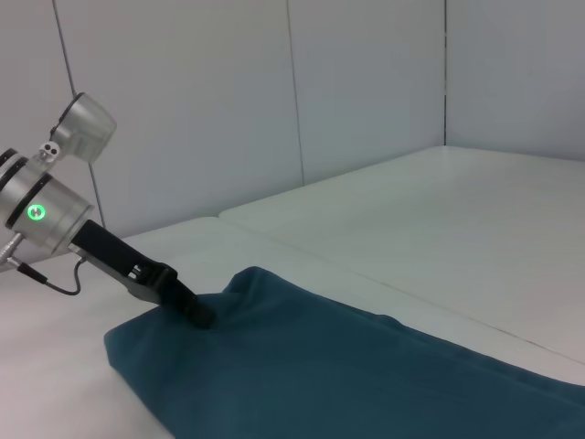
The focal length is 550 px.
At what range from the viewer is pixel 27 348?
22.48 inches

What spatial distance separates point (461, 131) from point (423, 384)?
899 millimetres

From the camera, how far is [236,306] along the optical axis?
60.8 centimetres

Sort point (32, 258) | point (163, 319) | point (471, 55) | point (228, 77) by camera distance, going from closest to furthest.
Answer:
point (163, 319), point (32, 258), point (228, 77), point (471, 55)

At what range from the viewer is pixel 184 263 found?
75.3cm

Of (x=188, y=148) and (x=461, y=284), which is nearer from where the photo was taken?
(x=461, y=284)

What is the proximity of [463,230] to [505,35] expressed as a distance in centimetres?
52.5

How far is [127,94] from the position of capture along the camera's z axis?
0.859 meters

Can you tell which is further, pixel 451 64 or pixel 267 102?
pixel 451 64

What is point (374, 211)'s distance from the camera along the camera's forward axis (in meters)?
0.897

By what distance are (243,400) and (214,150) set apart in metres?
0.588

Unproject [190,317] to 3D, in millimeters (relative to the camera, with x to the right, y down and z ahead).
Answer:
(-110, 98, 571)

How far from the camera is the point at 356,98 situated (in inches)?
44.14

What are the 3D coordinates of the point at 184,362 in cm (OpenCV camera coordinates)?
(-10.5, 12.9, 51.4)

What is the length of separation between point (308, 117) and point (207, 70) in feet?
0.743

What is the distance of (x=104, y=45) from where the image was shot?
822 millimetres

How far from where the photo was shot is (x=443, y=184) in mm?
1009

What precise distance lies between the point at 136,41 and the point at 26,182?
16.93 inches

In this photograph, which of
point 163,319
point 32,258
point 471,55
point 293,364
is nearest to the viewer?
point 293,364

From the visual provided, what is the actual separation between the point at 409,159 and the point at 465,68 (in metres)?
0.224

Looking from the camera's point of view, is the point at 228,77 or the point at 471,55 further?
the point at 471,55

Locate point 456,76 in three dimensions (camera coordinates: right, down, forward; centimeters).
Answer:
(34.4, -31.7, 121.0)

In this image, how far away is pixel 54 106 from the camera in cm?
80.3
